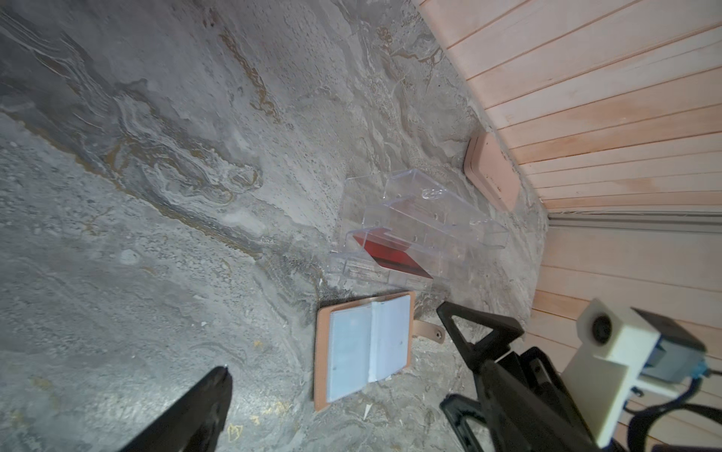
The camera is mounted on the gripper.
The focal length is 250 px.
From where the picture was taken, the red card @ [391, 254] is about 13.2 inches away.
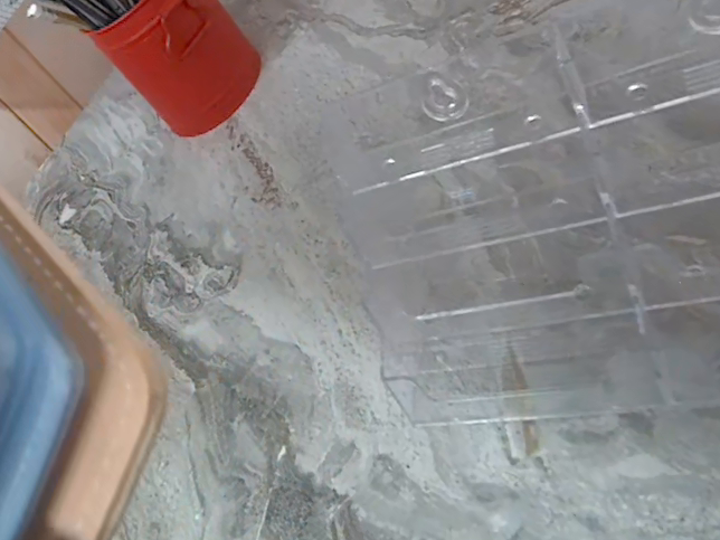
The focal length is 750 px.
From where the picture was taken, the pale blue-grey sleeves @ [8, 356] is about 3.6 inches away.
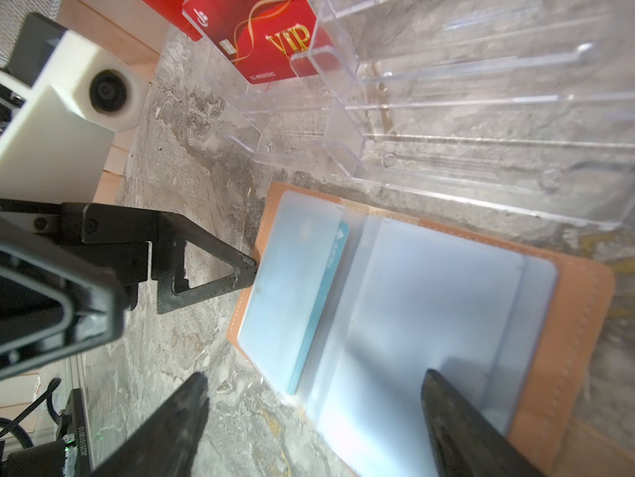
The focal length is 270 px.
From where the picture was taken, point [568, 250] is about 3.4 inches away.
